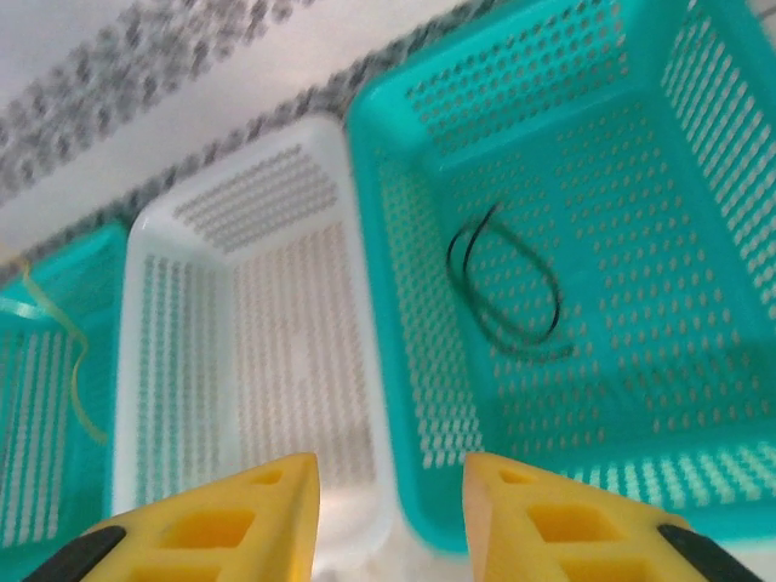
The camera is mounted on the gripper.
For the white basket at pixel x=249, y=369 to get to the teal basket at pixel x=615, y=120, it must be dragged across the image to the right.
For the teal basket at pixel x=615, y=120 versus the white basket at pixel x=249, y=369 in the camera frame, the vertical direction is up.
